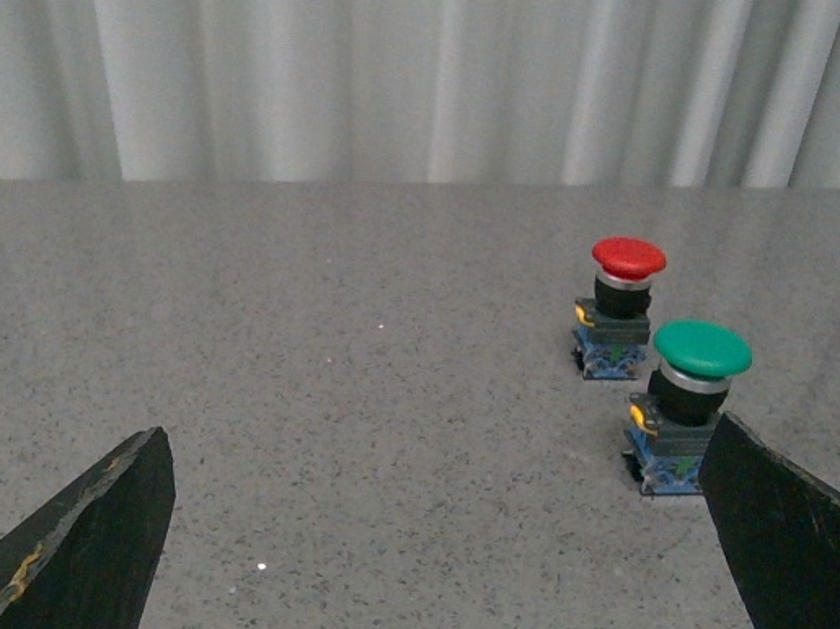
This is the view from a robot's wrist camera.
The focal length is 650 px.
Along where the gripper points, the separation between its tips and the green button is 6 inches.
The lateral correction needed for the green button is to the right.
